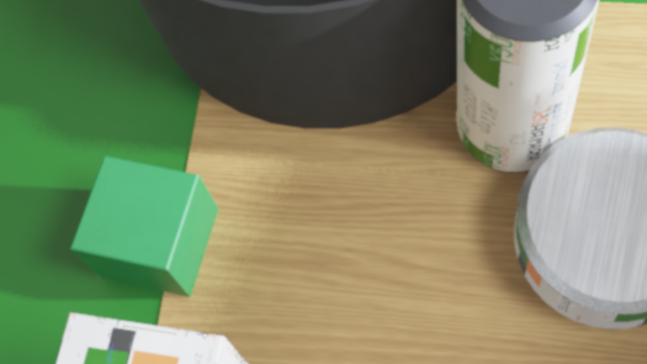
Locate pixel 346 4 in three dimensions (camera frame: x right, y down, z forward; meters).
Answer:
(0.009, -0.068, 0.408)

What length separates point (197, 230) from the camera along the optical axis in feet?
1.58

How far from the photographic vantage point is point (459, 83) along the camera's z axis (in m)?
0.45

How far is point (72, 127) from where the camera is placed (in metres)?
0.53

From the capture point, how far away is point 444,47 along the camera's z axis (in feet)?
1.55

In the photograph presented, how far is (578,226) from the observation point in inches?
17.62

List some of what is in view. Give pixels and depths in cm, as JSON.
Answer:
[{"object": "can", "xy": [521, 38], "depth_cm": 37.7}, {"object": "block", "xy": [146, 226], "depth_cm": 46.0}]

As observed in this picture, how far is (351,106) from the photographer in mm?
493

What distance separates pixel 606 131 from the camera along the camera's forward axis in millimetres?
462

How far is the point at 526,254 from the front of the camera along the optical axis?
1.478ft
